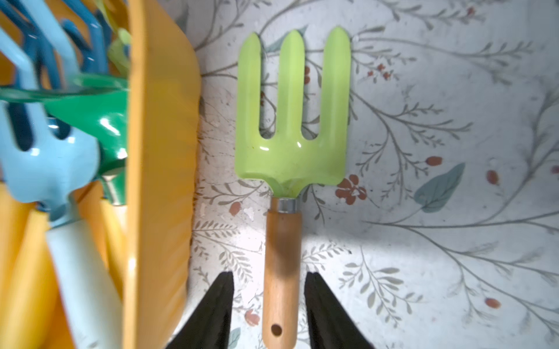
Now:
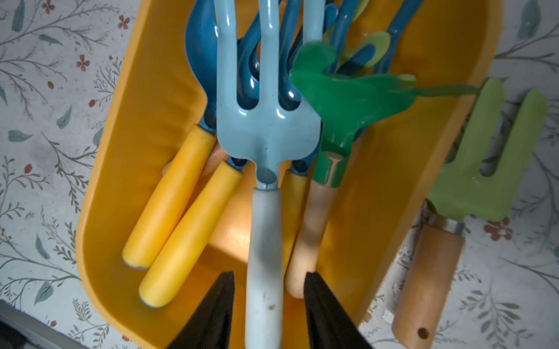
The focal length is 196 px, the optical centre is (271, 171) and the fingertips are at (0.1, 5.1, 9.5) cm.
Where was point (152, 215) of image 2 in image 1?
out of view
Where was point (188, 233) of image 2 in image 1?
[22, 285]
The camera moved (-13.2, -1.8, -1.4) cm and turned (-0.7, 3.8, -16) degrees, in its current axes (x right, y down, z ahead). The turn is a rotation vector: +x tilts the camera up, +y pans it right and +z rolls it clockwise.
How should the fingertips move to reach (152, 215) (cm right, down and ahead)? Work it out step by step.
Match in image 1: out of view, so can't triangulate
Depth by eye ≈ 13.4 cm
Right of the camera ≈ -8.1 cm
Down from the camera ≈ 2.8 cm
Offset = (right, down, depth) - fingertips = (-8.1, 2.8, 13.4) - (0.1, 5.1, 9.5) = (-8.2, -2.3, 3.9) cm
Between the fingers? no
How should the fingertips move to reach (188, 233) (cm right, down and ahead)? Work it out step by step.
Match in image 1: (22, 285)
Lens distortion: small
With the camera's turn undone = (22, 285) rotated by (0.7, -3.8, 16) degrees = (-38, 211)
Disparity in x = -38 - 188 = -226 px
Pixels from centre = -38 - 271 = -309 px
Depth = (focal length · move right - pixels from centre · move ahead) / disparity = (196 · (-13.2) - (-309) · (-1.4)) / (-226) = (-2587.2 - 432.6) / (-226) = -3019.8 / (-226) = 13.4 cm
Right of the camera ≈ -5.7 cm
Down from the camera ≈ 4.0 cm
Offset = (right, down, depth) - fingertips = (-5.7, 4.0, 13.4) - (0.1, 5.1, 9.5) = (-5.8, -1.1, 3.9) cm
Between the fingers? no
